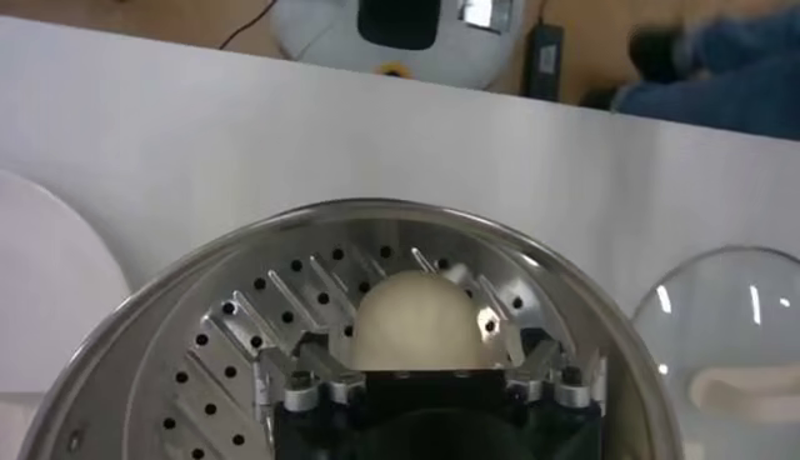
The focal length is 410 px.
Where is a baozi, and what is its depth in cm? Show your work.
Pixel: (416, 321)
Opposite edges: (354, 320), (476, 320)
Size in pixels = 476 - 354 = 122 px
Real size ≈ 7.0 cm
Distance from the camera = focal length × real size / size in pixels = 410 × 7.0 / 122 = 23.5 cm
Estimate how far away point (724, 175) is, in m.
0.439
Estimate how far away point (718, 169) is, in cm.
43.8
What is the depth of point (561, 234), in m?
0.416
